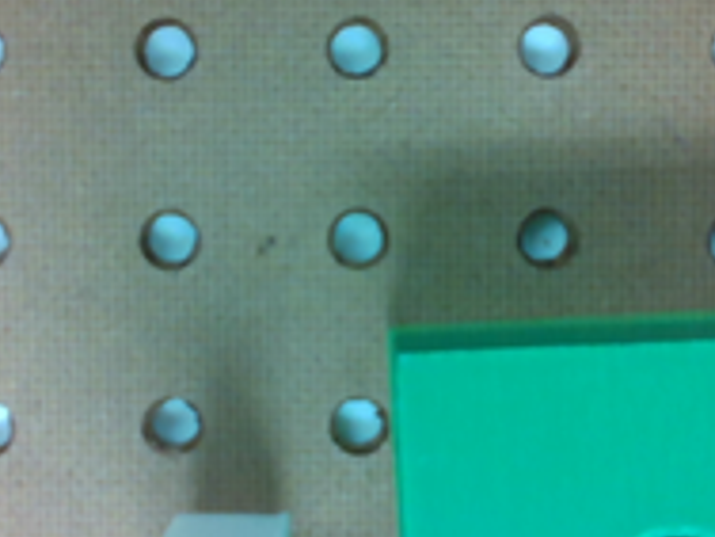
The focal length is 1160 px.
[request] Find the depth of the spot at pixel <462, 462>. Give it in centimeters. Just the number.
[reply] 12.4
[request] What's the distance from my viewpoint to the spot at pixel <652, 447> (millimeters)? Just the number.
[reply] 123
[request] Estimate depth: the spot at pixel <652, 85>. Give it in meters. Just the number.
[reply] 0.150
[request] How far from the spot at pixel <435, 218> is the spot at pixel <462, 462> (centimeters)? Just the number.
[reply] 3.9
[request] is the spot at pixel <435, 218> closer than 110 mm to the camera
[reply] No
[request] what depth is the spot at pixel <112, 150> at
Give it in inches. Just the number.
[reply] 5.9
